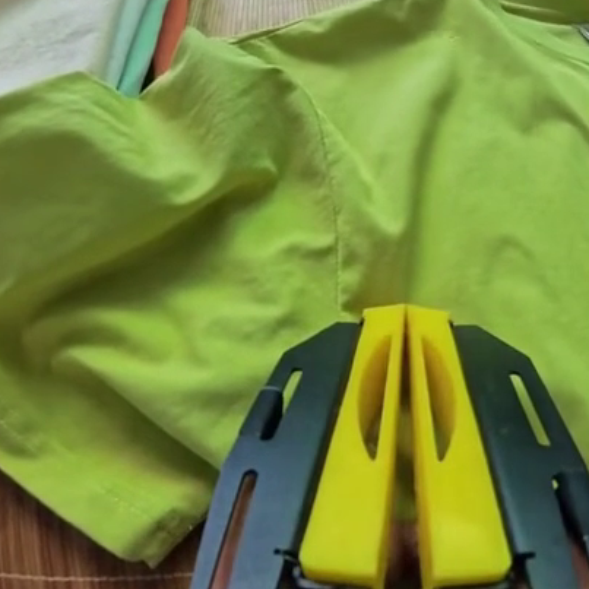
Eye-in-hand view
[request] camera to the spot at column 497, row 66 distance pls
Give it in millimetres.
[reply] About 213 millimetres from the camera.
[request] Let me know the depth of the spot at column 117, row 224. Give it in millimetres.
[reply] Roughly 158 millimetres from the viewpoint.
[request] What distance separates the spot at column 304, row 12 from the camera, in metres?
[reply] Estimated at 0.266 metres.
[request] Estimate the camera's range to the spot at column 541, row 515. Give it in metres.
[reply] 0.057 metres.
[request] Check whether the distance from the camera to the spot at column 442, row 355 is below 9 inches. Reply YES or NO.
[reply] YES
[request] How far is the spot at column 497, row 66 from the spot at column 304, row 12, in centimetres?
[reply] Roughly 14.5 centimetres in a straight line.
